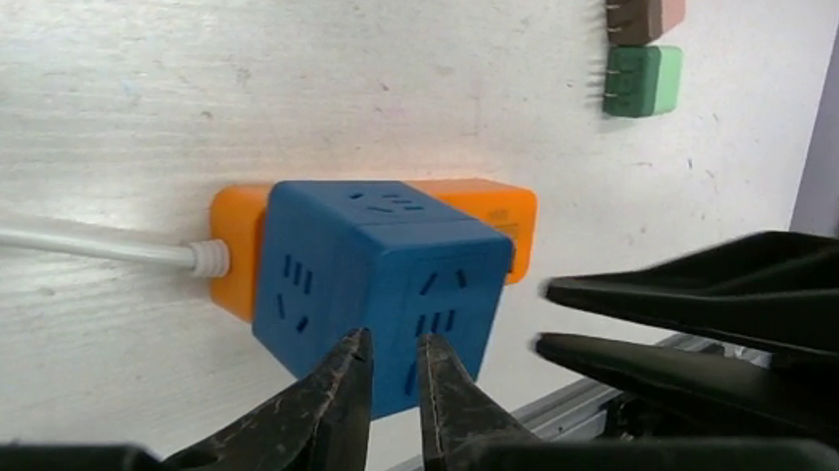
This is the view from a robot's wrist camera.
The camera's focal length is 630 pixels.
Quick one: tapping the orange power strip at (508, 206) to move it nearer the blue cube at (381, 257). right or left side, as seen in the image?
right

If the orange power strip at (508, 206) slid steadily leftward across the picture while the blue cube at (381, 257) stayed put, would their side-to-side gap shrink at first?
yes

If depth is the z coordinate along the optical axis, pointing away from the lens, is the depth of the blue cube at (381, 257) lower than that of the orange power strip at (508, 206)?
yes

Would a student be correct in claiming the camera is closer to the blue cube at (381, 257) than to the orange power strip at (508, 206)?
yes

